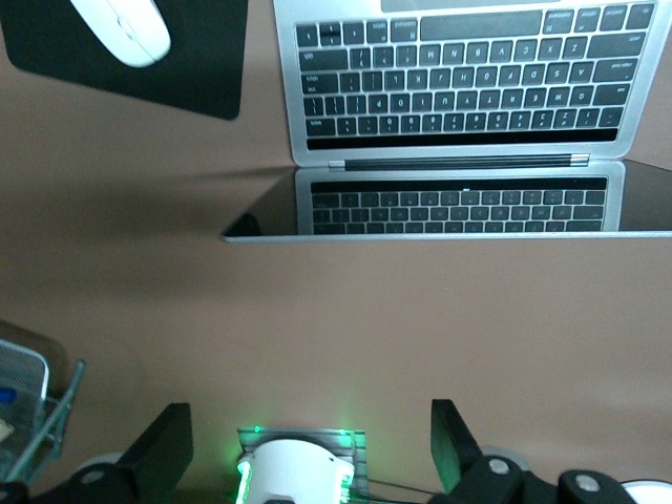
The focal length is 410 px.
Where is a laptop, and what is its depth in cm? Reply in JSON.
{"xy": [475, 118], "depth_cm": 35.2}
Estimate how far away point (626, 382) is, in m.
0.51
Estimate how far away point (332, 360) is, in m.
0.53
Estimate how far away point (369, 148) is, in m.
0.37
